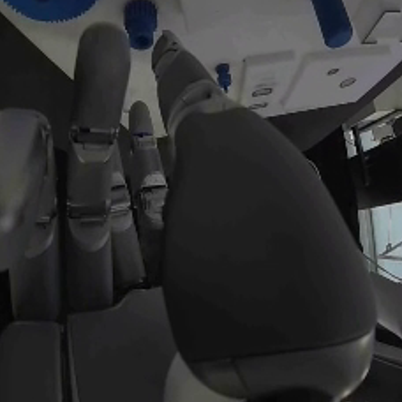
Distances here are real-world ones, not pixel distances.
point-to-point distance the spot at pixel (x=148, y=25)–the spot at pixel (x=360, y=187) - 173 cm
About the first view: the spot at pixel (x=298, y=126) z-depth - 45 cm
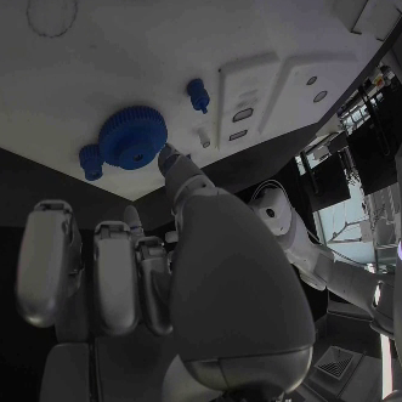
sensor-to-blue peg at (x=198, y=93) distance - 12 cm
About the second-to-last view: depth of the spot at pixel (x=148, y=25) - 12 cm
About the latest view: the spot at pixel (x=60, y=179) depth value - 13 cm
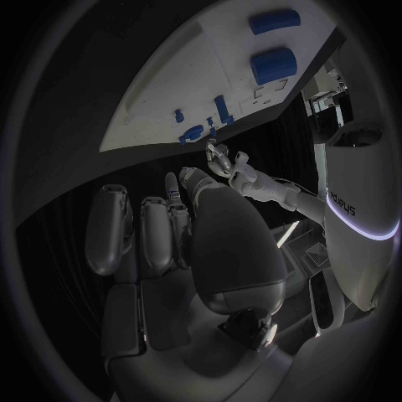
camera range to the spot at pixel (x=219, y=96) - 15 cm
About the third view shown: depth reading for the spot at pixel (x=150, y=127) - 19 cm
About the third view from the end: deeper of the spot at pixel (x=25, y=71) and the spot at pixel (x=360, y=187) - The spot at pixel (x=360, y=187)
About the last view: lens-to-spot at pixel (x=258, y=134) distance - 105 cm
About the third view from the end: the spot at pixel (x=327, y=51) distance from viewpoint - 20 cm
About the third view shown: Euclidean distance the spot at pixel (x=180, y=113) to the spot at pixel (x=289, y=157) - 151 cm
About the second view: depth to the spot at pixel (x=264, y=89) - 14 cm
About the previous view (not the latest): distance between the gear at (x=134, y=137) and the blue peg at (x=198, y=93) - 6 cm
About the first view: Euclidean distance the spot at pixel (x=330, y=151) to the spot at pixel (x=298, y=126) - 122 cm
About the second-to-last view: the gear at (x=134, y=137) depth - 12 cm
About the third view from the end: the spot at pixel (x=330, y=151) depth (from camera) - 145 cm
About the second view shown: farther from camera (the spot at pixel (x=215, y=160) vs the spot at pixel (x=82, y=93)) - The spot at pixel (x=215, y=160)
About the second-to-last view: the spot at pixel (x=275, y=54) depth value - 11 cm
